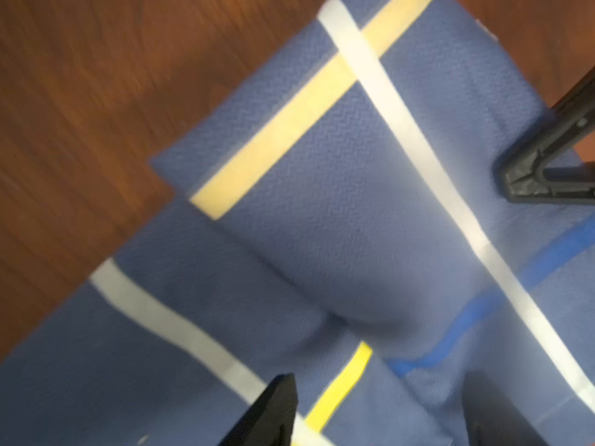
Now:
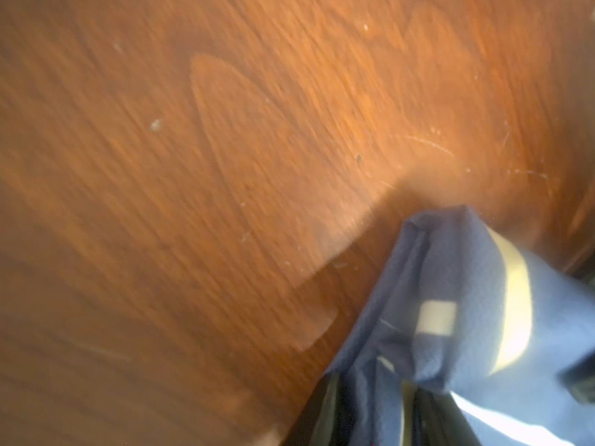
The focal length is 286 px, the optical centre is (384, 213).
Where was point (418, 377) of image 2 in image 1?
moved
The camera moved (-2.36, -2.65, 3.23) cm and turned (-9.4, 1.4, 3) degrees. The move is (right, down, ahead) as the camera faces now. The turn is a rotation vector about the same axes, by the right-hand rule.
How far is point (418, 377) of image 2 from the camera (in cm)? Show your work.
In image 1: it moved, so can't triangulate
Depth ≈ 8.0 cm
